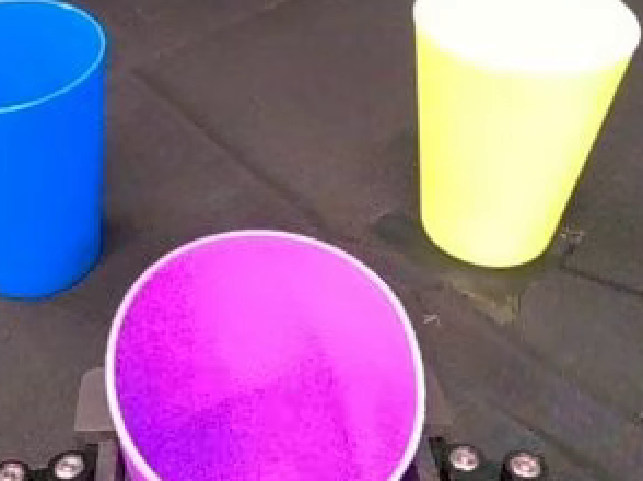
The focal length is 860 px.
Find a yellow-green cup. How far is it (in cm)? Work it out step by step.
Pixel: (552, 79)
Edges: (418, 116), (604, 116)
Span in pixels = 604 - 418 = 186 px
True span ≈ 5.3 cm
Distance from the camera = focal length · true span / span in pixels = 860 · 5.3 / 186 = 24.5 cm
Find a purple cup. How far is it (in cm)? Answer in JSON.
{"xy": [265, 364], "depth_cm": 18.7}
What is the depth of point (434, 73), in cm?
25.1
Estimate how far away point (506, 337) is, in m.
0.263
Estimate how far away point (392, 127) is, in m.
0.348
